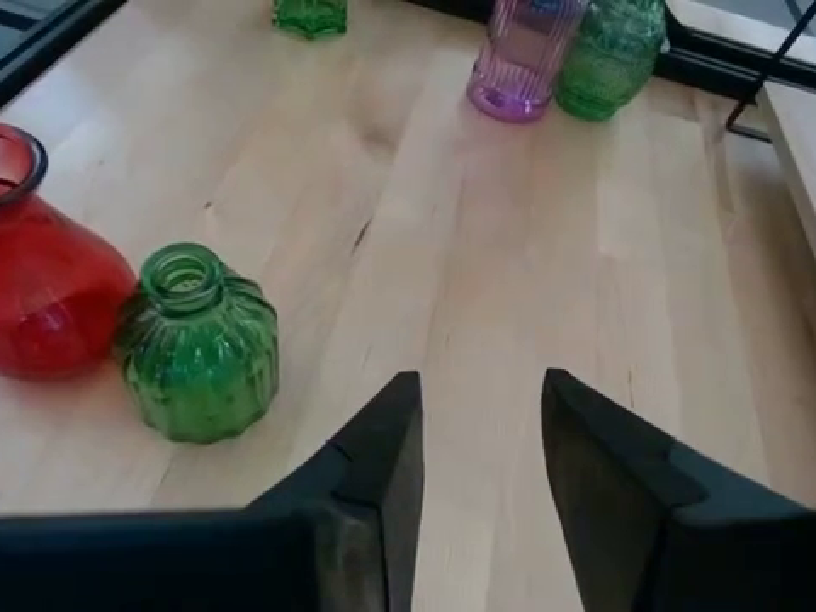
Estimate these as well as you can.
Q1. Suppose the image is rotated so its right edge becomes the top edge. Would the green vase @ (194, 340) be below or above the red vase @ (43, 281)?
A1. above

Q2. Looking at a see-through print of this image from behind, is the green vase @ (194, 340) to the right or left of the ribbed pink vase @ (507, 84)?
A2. right

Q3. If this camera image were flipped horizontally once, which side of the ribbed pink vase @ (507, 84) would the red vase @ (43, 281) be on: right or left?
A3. right

